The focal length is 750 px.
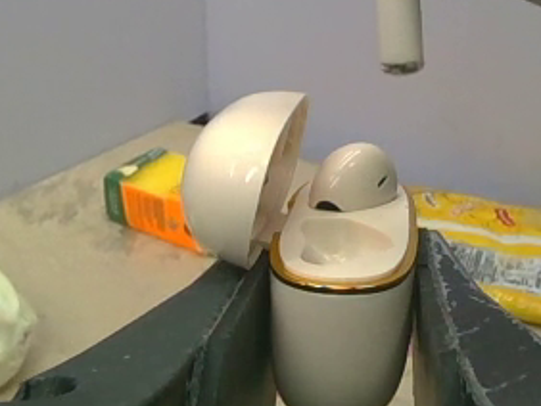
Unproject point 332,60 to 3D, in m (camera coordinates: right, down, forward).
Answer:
(0.069, -0.157, 0.812)

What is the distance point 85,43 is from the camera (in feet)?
2.57

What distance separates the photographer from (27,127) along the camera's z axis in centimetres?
76.5

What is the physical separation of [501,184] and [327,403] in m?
0.67

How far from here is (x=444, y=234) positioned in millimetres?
651

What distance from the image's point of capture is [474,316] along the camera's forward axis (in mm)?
98

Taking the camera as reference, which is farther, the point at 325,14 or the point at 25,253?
the point at 325,14

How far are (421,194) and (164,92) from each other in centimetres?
34.5

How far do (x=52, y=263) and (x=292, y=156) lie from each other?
22.79 inches

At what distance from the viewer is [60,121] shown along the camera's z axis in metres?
0.79

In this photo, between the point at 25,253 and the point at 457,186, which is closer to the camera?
the point at 25,253

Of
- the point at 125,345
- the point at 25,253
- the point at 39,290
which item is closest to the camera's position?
the point at 125,345

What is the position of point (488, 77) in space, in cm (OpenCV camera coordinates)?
(21.2, -12.2, 70.0)

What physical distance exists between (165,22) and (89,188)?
21.3 cm

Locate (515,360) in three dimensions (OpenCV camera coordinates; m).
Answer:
(0.028, 0.018, 0.083)

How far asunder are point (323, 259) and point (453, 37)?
2.098 ft

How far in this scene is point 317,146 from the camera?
34.61 inches

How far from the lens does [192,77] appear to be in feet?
3.03

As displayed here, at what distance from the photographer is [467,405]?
7.2 cm

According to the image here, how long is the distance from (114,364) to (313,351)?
36mm

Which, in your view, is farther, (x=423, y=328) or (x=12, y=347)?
(x=12, y=347)

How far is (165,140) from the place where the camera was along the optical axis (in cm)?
87.8

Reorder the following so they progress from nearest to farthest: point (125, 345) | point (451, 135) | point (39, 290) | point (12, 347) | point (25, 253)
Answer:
point (125, 345)
point (12, 347)
point (39, 290)
point (25, 253)
point (451, 135)
